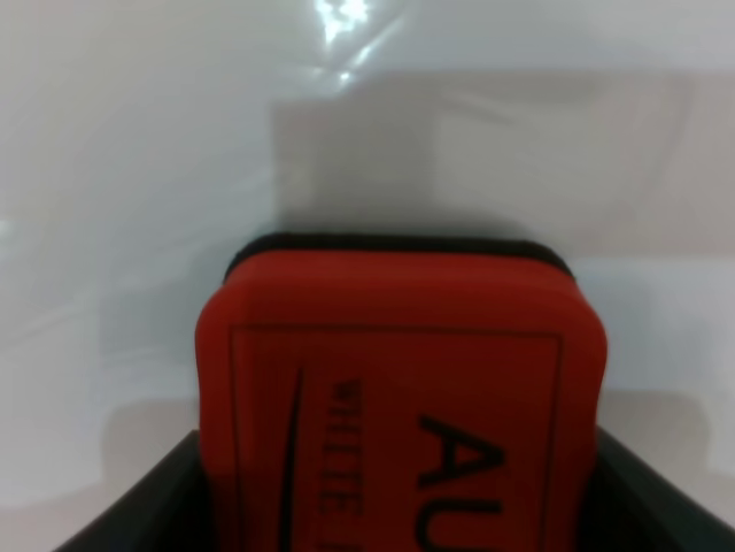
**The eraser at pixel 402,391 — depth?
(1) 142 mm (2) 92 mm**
2

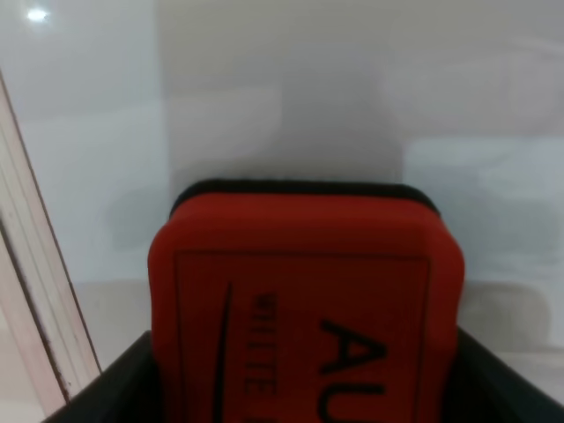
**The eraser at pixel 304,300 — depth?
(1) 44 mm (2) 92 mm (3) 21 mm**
2

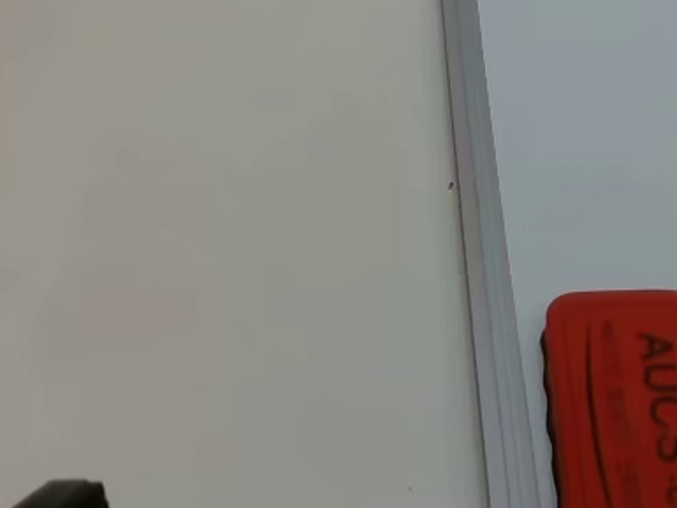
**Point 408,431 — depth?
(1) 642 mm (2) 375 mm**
2

